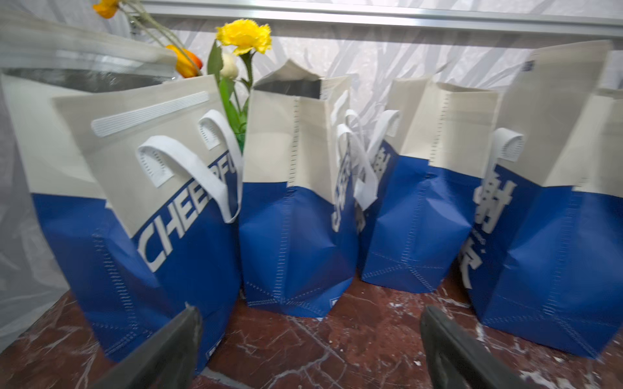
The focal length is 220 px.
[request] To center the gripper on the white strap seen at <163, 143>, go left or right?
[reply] Left
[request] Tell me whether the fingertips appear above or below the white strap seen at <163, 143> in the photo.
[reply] Below
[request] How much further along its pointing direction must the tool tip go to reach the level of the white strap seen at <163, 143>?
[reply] 11.2 cm
